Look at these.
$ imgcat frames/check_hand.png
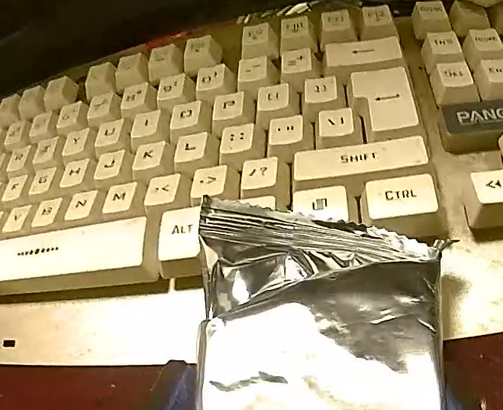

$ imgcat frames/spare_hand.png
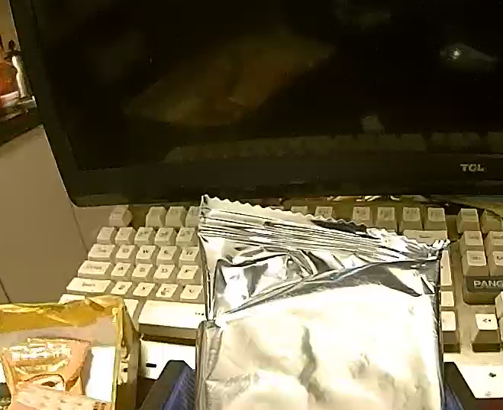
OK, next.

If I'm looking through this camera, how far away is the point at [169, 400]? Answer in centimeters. About 9.3 centimeters from the camera.
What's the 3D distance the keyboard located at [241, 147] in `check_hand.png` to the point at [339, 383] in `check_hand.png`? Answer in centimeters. Best guess: 10.3 centimeters.
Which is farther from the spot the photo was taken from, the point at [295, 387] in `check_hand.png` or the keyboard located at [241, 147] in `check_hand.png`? That would be the keyboard located at [241, 147] in `check_hand.png`.
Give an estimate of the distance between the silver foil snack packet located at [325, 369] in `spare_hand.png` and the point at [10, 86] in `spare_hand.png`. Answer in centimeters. Just about 169.1 centimeters.
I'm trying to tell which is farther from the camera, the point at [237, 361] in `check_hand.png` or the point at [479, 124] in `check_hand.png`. The point at [479, 124] in `check_hand.png` is more distant.
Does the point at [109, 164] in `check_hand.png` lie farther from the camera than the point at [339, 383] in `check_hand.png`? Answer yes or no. Yes
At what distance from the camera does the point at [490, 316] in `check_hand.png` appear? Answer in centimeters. Estimated at 12.7 centimeters.
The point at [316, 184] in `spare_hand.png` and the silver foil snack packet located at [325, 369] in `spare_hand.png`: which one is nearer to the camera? The silver foil snack packet located at [325, 369] in `spare_hand.png` is nearer the lens.
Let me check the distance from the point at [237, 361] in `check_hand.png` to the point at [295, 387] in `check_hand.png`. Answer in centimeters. It's about 1.4 centimeters.
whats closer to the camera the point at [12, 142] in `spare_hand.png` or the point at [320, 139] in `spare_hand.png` The point at [320, 139] in `spare_hand.png` is nearer the lens.
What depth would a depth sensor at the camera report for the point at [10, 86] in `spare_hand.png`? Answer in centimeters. That's 146.9 centimeters.
